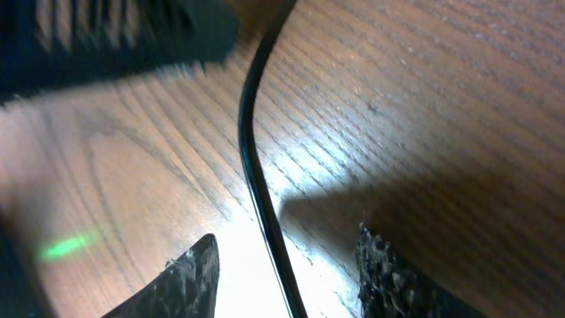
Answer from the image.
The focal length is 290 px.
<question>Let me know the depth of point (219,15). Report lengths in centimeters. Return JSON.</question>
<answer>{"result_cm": 8.9}</answer>
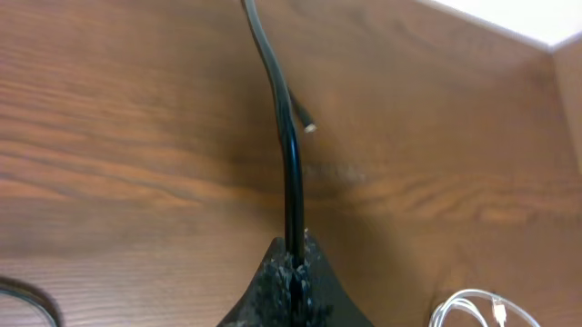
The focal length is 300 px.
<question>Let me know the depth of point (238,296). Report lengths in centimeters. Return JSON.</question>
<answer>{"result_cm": 26.4}</answer>
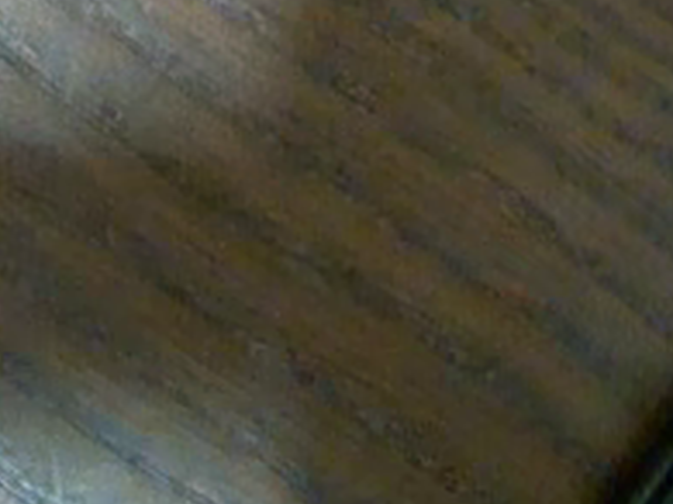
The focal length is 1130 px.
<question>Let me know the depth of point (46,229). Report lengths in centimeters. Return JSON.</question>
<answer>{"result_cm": 8.3}</answer>
